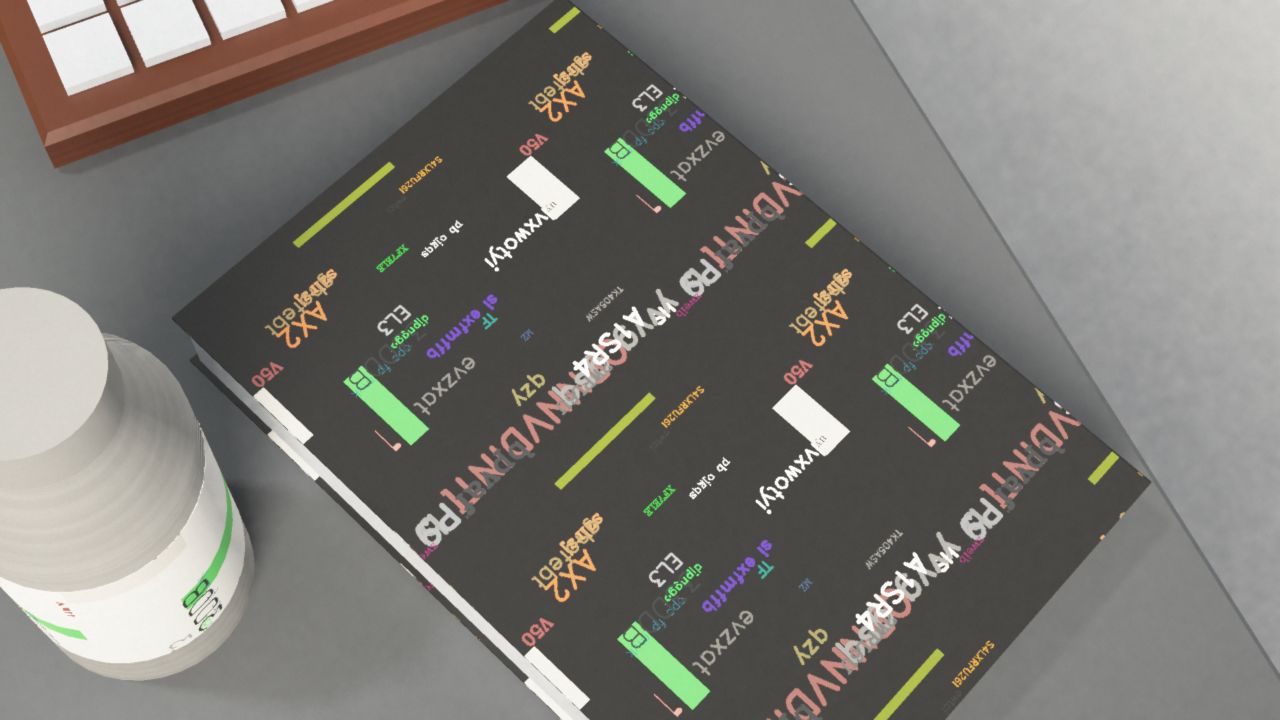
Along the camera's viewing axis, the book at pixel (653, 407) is 37.4 cm out.
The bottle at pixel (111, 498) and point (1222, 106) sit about 58.3 cm from each other.
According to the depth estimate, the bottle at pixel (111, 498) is 29.3 cm from the camera.
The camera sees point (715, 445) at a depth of 37.2 cm.
